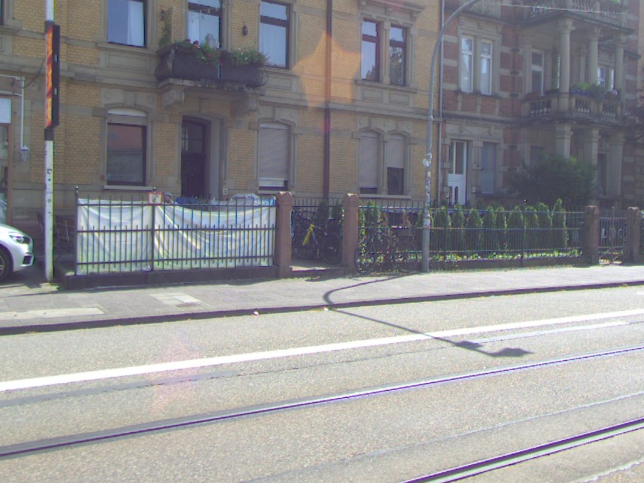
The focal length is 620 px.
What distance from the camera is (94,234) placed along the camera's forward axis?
10.2 meters

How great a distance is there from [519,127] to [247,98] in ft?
41.2

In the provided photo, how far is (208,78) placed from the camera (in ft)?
59.7

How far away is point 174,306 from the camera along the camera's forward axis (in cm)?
839

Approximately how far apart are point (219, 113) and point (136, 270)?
8.31 meters

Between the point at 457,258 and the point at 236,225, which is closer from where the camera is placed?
the point at 236,225

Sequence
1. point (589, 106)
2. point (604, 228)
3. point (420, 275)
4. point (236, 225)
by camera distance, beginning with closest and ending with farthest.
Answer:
point (236, 225)
point (420, 275)
point (604, 228)
point (589, 106)

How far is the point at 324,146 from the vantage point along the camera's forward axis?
19.8 meters

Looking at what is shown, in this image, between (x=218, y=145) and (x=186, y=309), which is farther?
(x=218, y=145)

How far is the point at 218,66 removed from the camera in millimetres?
16571

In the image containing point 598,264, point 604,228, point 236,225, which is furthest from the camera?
point 604,228

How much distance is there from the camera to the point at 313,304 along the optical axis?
31.2ft

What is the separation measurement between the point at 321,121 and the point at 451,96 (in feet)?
19.9

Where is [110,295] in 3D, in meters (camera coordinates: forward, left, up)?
(8.98, 3.13, -0.77)

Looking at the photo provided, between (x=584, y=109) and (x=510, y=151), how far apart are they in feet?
10.2

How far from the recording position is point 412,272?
1305 cm

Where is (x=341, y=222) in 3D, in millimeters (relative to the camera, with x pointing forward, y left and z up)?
(13066, -391, 391)

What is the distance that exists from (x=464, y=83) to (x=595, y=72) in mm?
8435

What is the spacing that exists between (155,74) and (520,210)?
34.8 ft

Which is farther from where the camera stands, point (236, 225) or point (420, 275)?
point (420, 275)

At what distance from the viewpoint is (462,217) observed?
16071mm

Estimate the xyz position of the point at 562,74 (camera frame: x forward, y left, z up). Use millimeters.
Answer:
(23417, -8916, 5989)

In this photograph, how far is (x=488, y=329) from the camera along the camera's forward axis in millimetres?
7727
